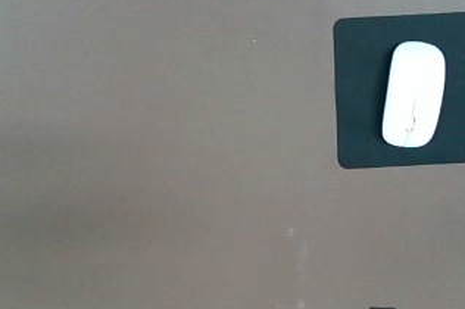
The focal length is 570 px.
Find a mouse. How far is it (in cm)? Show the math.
Pixel: (418, 65)
Edges: (407, 148), (421, 41)
Size in pixels = √((421 - 407)² + (148 - 41)²) = 108 px
Physical size ≈ 11.3 cm
Depth = focal length × physical size / size in pixels = 570 × 11.3 / 108 = 59.6 cm
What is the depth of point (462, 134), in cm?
61.9
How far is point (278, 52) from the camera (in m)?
0.610
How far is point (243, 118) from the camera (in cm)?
61.9
